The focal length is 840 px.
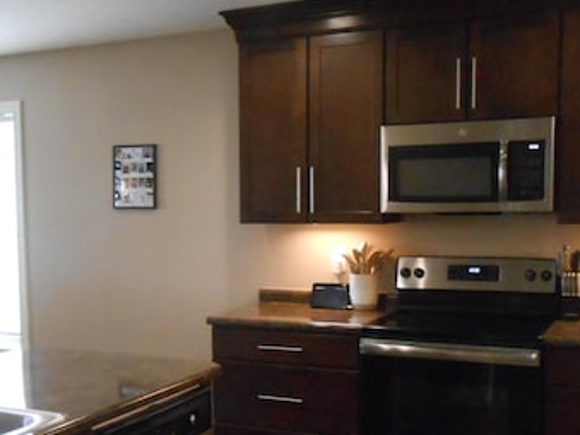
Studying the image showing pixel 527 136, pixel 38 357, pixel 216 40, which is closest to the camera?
pixel 38 357

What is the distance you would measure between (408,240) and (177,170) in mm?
1331

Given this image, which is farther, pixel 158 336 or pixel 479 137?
pixel 158 336

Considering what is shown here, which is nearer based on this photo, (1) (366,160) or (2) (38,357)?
(2) (38,357)

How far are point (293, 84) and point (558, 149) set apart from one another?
1208 mm

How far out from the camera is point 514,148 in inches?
144

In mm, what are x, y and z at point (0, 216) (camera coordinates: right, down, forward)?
(-1810, -12, 5104)

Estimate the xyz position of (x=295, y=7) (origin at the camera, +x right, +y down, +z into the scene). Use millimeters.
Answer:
(15, -957, 3971)

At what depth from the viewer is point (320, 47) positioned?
397 centimetres

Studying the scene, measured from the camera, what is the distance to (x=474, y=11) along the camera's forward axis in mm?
3714

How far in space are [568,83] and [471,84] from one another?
1.25ft

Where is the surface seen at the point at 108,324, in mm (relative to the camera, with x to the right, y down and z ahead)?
(-1059, 623, 4785)

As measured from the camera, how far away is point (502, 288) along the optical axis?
3.87m

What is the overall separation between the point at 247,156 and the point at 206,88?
0.58m

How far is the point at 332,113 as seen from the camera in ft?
13.0

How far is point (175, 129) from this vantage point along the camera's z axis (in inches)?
180

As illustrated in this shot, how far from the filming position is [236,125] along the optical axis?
4432mm

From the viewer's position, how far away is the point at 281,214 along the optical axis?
407cm

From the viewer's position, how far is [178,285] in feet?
15.1

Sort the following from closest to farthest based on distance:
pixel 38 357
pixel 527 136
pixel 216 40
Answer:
pixel 38 357
pixel 527 136
pixel 216 40

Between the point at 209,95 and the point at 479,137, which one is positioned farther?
the point at 209,95

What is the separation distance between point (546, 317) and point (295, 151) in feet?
4.42

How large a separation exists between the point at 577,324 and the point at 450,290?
590 millimetres
